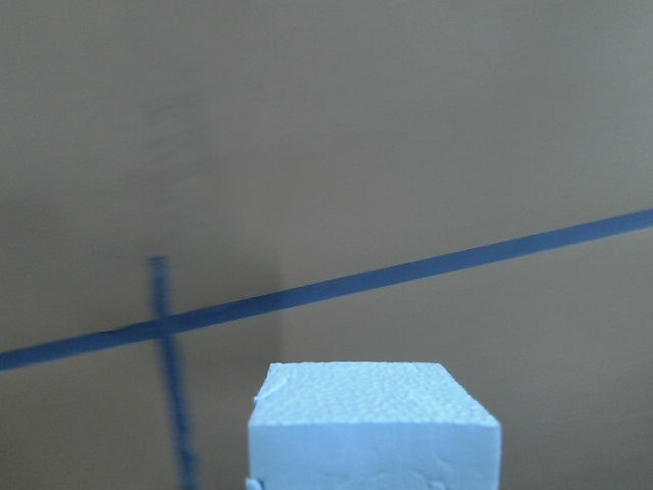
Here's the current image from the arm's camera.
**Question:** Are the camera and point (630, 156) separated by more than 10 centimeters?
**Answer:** Yes

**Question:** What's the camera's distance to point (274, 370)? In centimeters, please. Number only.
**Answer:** 13.8

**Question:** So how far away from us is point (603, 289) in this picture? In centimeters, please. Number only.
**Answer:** 25.5

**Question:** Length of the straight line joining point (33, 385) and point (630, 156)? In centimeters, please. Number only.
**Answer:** 32.9

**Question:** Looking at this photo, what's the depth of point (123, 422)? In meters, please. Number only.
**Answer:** 0.234

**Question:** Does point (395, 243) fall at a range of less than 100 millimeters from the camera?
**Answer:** No

